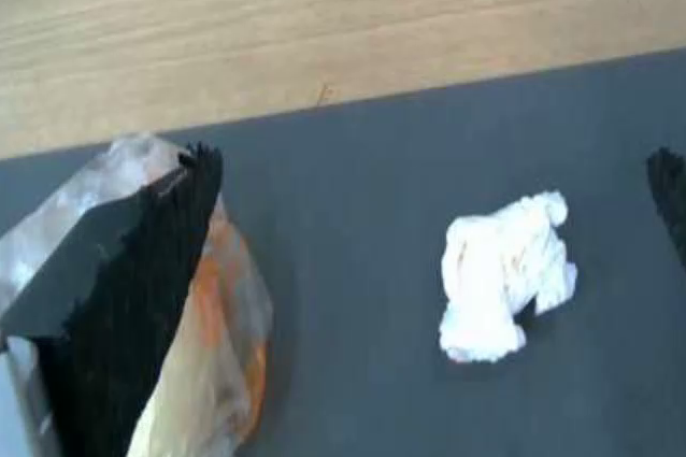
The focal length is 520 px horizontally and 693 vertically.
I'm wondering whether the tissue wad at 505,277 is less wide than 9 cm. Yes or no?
yes
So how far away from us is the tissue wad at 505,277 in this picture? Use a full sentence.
The z-distance from the camera to the tissue wad at 505,277 is 18.9 cm.
